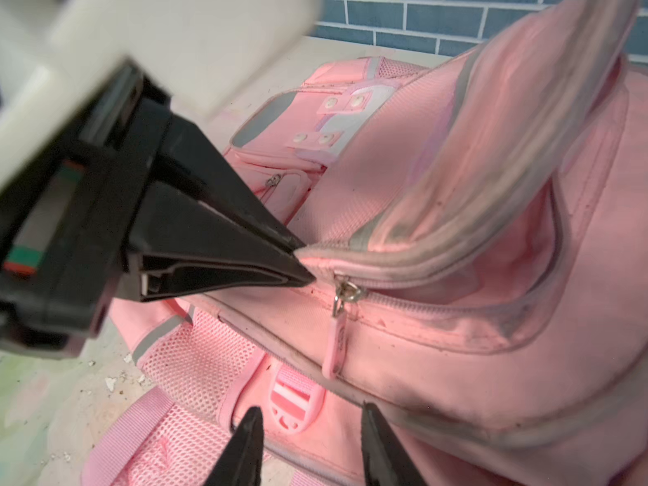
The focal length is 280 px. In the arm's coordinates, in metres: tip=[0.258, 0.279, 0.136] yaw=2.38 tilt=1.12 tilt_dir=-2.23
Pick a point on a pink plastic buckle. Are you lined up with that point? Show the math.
Pink plastic buckle: pixel (293, 396)
Spot straight below the gripper: (323, 434)
Offset right in the image ~ -0.014 m
Offset up in the image ~ 0.015 m
Image right, in the arm's axes = (cos(yaw), sin(yaw)) = (cos(2.38), sin(2.38)) = (-0.724, 0.690)
Image up, in the arm's axes = (-sin(yaw), cos(yaw)) = (-0.690, -0.724)
Move = offset right * image right + offset up * image up = -0.014 * (-0.724, 0.690) + 0.015 * (-0.690, -0.724) = (0.000, -0.021) m
Target = tip + move = (0.258, 0.279) + (0.000, -0.021) = (0.258, 0.258) m
Length of the move = sqrt(0.000**2 + (-0.021)**2) = 0.021 m
Lined up (within 0.02 m)? 0.021 >= 0.02, so no
